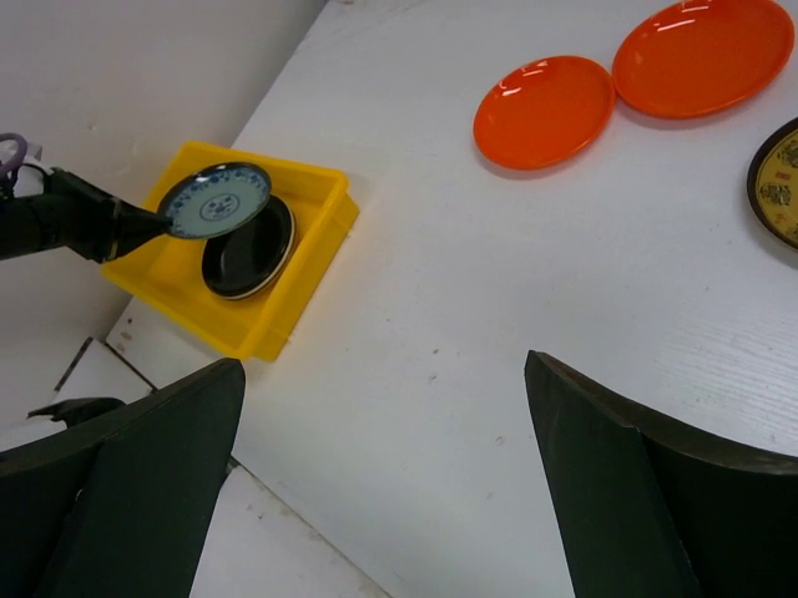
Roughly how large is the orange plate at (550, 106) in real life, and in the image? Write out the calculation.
Real size: about 14.9 cm
Edges: (477, 145), (610, 79)
Size in pixels = sqrt((610 - 477)^2 + (145 - 79)^2) = 148 px
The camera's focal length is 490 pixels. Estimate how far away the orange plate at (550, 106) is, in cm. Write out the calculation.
Distance from the camera = focal length * real size / size in pixels = 490 * 14.9 / 148 = 49.3 cm
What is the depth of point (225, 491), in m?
0.53
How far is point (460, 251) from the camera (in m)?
0.52
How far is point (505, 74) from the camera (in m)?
0.59
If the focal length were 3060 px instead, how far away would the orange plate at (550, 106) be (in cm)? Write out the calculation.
Distance from the camera = focal length * real size / size in pixels = 3060 * 14.9 / 148 = 308.1 cm
